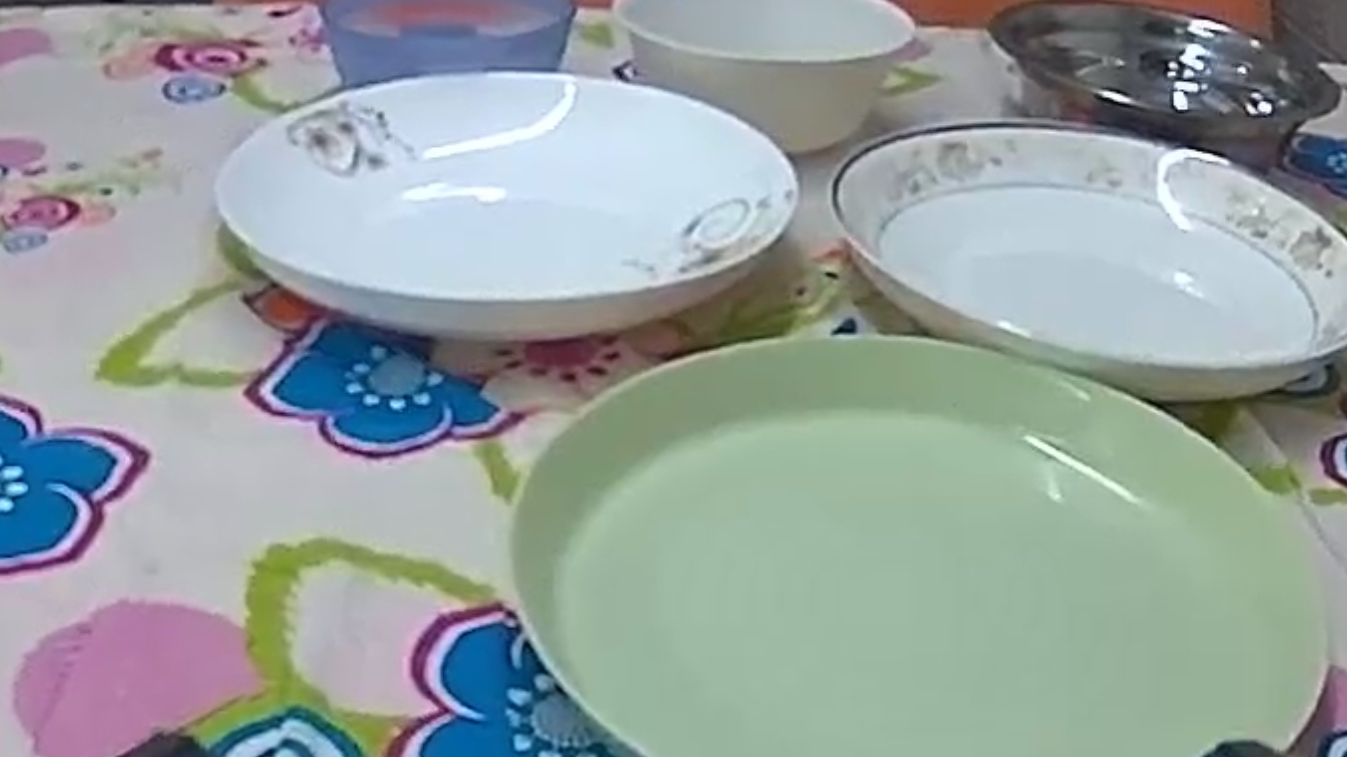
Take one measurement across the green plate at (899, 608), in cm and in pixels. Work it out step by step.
Actual size ≈ 17.7 cm
Opposite edges: (511, 547), (1324, 675)
Size in pixels = √((1324 - 511)² + (675 - 547)²) = 823 px
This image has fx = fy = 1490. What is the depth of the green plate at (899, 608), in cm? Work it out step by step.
Depth = focal length × actual size / size in pixels = 1490 × 17.7 / 823 = 32.0 cm
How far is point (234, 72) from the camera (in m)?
0.607
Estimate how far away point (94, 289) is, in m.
0.435
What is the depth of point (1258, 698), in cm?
30.2
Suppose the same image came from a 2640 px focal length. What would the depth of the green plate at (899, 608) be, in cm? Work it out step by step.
Depth = focal length × actual size / size in pixels = 2640 × 17.7 / 823 = 56.8 cm
